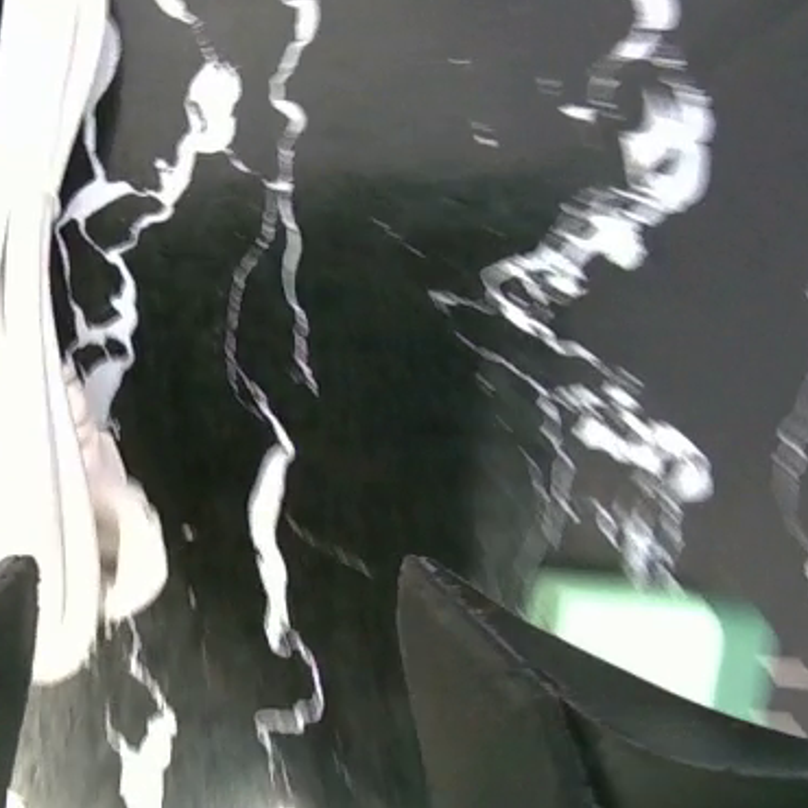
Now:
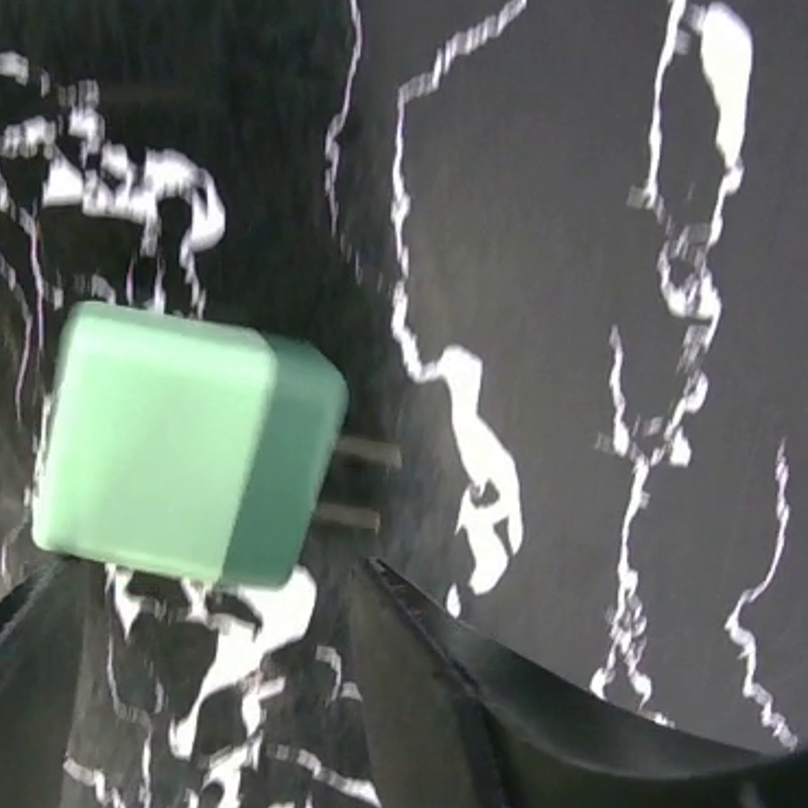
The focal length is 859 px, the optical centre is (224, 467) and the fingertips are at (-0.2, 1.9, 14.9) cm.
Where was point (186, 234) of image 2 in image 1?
[674, 487]
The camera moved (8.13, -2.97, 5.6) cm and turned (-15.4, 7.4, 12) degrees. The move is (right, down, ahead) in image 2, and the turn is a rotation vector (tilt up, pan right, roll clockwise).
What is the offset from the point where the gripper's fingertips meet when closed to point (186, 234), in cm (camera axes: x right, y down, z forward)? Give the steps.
Match in image 1: (674, 487)
Lens distortion: small
Corrected for the turn = (674, 487) rotated by (15.4, -7.4, -12) degrees = (528, 176)
Disparity in x = 528 − 186 = 342 px
Pixels from centre = 528 − 224 = 304 px
Depth = (focal length × move right − pixels from centre × move ahead) ÷ disparity = (859 × 8.13 − 304 × 5.6) ÷ 342 = (6983.67 − 1702.4) ÷ 342 = 5281.27 ÷ 342 = 15.4 cm
Right of the camera = (x − centre x) × depth ÷ focal length = (186 − 224) × 15.4 ÷ 859 = -0.7 cm
Down from the camera = (y − centre y) × depth ÷ focal length = (234 − 467) × 15.4 ÷ 859 = -4.2 cm
Offset = (right, down, depth) − fingertips = (-0.7, -4.2, 15.4) − (-0.2, 1.9, 14.9) = (-0.5, -6.1, 0.5) cm
Between the fingers? no
